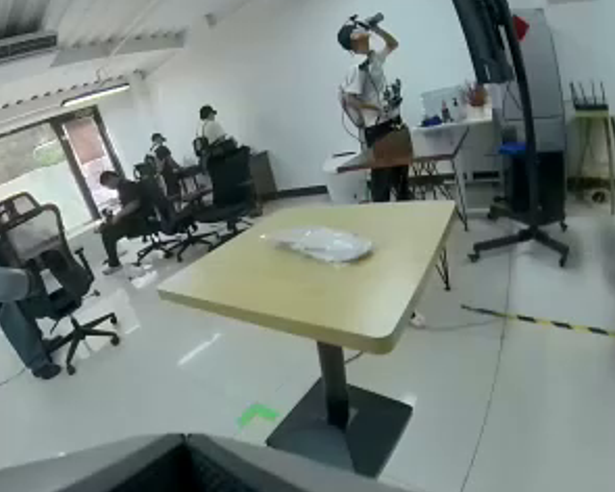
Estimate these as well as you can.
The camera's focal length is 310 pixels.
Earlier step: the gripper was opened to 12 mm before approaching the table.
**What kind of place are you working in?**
An indoor office or workshop room

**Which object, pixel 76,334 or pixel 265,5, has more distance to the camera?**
pixel 265,5

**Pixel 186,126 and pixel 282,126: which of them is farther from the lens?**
pixel 186,126

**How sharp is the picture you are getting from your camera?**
It is rather soft and blurry, with little fine detail.

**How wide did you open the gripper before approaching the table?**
12 mm

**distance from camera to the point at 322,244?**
about 0.75 metres

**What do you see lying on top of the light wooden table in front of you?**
A crumpled, whitish, plastic-looking item is on the table.

